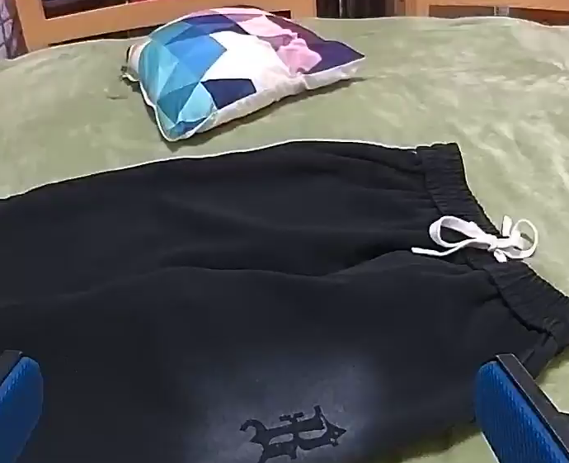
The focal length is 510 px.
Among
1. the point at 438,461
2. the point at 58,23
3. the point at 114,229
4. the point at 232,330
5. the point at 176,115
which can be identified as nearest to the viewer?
the point at 438,461

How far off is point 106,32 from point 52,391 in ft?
3.13

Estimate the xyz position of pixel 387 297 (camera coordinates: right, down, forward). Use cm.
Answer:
(8.6, 5.5, 41.5)

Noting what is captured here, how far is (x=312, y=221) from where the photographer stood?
51.5 cm

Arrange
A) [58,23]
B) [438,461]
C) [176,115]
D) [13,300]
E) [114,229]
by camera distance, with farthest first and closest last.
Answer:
[58,23] > [176,115] > [114,229] > [13,300] > [438,461]

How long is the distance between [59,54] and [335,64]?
0.66 meters

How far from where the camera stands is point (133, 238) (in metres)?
0.53

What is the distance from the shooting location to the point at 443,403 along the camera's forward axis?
346mm

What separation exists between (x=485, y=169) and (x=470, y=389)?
34.8 cm

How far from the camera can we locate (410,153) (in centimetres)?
56.7

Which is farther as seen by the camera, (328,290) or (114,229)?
(114,229)

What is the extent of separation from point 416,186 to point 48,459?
0.45m

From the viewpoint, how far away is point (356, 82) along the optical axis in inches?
33.03

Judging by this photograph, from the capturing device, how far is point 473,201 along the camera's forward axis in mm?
529

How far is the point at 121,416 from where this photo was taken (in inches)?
13.62

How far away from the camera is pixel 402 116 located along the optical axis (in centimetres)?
73.4

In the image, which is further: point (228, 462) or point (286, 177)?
point (286, 177)

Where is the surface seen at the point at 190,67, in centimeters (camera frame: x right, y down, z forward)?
(-13.8, -24.4, 72.1)

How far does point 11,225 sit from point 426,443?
508 mm

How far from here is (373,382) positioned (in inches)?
14.57

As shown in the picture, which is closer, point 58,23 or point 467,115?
point 467,115

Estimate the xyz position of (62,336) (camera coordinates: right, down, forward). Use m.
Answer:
(-0.184, 0.089, 0.390)

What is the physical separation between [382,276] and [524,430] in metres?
0.34
